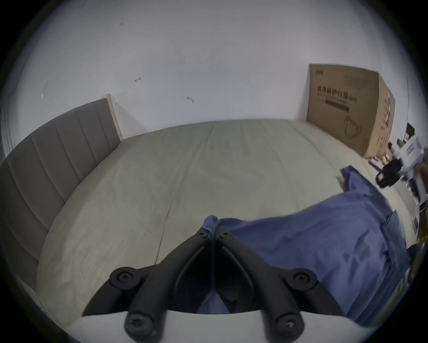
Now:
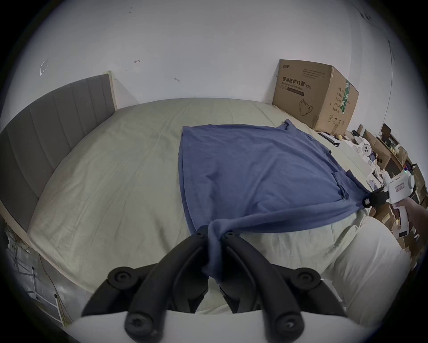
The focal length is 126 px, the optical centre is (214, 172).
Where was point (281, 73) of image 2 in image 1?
[314, 81]
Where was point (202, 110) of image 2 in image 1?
[231, 147]
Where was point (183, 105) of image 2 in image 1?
[201, 137]
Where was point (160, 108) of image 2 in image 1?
[170, 143]
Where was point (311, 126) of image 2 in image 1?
[361, 153]
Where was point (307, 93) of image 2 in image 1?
[353, 108]
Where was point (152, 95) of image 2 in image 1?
[162, 120]
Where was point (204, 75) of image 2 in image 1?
[224, 90]
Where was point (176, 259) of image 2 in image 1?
on the gripper
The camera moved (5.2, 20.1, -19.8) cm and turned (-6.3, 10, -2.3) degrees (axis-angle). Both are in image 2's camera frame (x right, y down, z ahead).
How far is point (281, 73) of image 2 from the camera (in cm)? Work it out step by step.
Match in image 1: (314, 81)
Lens distortion: too large to triangulate
Depth by eye ~ 83.0 cm
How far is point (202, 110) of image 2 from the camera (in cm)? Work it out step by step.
Match in image 1: (231, 147)
Lens distortion: too large to triangulate
Depth by eye ~ 64.8 cm
